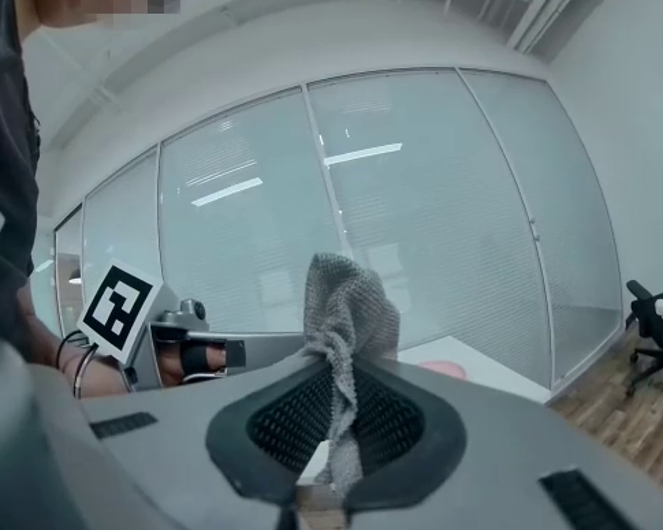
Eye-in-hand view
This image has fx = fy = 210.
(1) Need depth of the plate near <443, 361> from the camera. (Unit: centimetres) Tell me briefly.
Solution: The depth of the plate near <443, 361> is 62.1 centimeters.
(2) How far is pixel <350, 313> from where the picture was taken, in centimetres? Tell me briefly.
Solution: Pixel <350, 313> has a depth from the camera of 10.5 centimeters.
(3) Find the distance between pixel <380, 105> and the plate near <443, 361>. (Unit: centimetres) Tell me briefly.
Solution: The actual distance between pixel <380, 105> and the plate near <443, 361> is close to 128.7 centimeters.
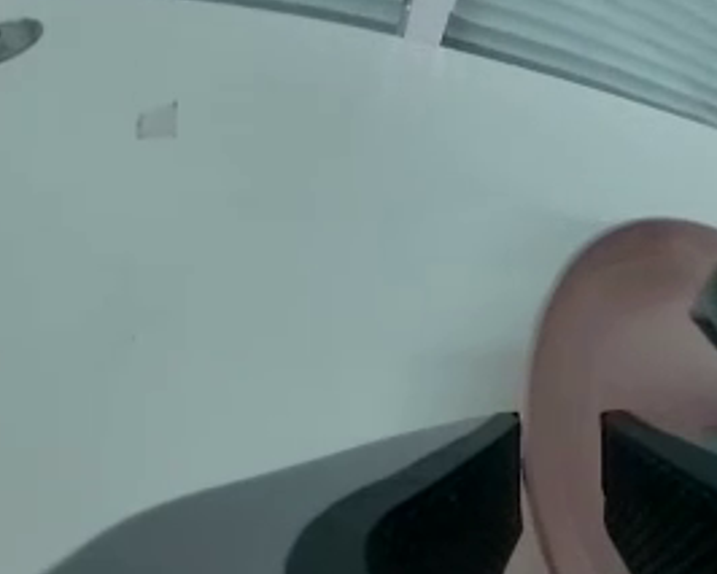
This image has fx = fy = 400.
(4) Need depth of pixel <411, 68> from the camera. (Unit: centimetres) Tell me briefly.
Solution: The depth of pixel <411, 68> is 27.6 centimeters.
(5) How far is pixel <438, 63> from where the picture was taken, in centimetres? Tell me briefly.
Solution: Pixel <438, 63> has a depth from the camera of 28.4 centimeters.
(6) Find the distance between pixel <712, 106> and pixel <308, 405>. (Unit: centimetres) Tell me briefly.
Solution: The actual distance between pixel <712, 106> and pixel <308, 405> is close to 50.4 centimeters.
